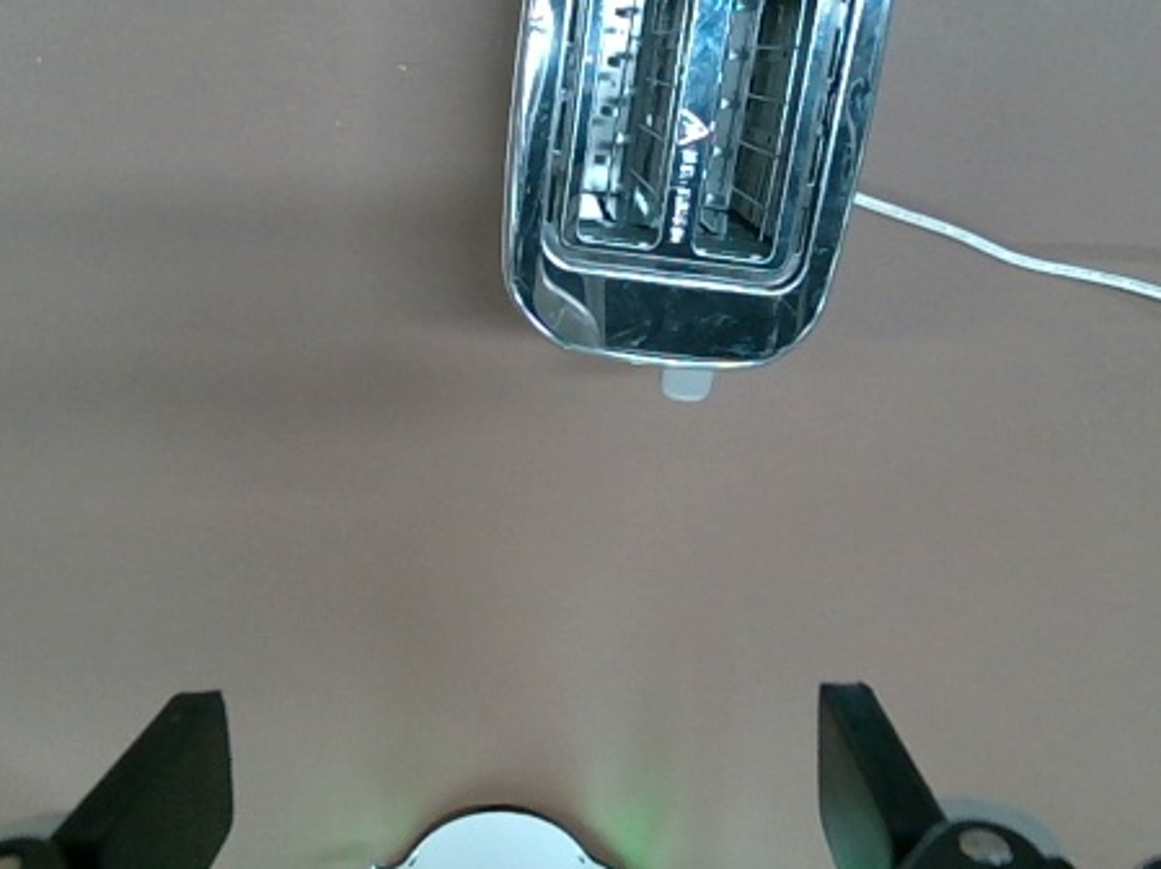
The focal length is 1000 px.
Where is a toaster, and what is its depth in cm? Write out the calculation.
Pixel: (702, 63)
Endpoints: (517, 63), (871, 107)
Span in pixels = sqrt((871 - 517)^2 + (107 - 63)^2) = 357 px
True span: about 15.3 cm
Distance from the camera = focal length * true span / span in pixels = 1000 * 15.3 / 357 = 42.9 cm
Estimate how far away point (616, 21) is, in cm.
50.7
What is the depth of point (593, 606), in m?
0.689
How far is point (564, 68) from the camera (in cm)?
41.7
